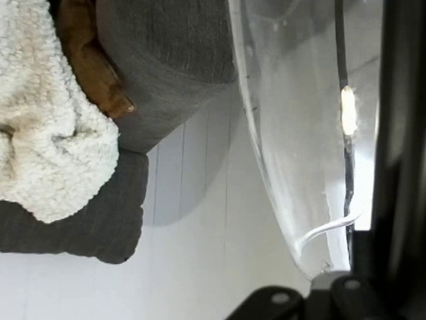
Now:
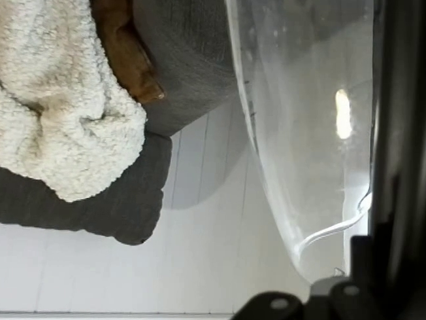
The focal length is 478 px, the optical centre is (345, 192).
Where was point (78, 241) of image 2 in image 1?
[60, 264]
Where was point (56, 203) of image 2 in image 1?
[34, 225]
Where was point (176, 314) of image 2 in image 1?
out of view
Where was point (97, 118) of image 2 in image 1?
[68, 135]
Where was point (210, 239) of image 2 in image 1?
[195, 253]
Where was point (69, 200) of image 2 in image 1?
[47, 221]
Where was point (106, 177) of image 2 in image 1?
[82, 194]
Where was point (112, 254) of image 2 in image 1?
[95, 275]
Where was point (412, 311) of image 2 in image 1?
on the gripper
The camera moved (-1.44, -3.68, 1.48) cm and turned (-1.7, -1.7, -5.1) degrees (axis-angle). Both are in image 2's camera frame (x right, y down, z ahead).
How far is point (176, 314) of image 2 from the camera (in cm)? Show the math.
In image 1: out of view, so can't triangulate
Estimated depth ≈ 128.0 cm
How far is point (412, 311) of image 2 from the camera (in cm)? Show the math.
In image 1: it moves with the camera, so can't triangulate
Estimated depth ≈ 10.8 cm
